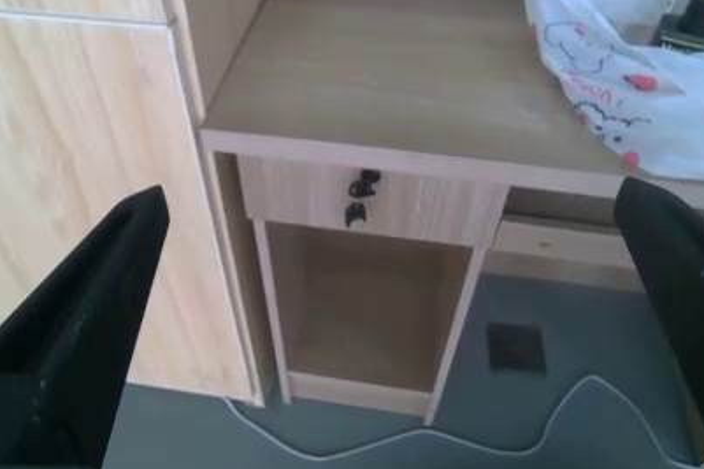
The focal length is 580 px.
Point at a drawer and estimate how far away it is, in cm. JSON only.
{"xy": [423, 208], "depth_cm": 62.6}
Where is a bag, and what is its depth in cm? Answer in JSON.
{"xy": [696, 113], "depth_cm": 50.8}
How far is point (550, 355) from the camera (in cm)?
111.3
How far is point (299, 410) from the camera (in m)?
1.05
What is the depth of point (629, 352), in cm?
112.1
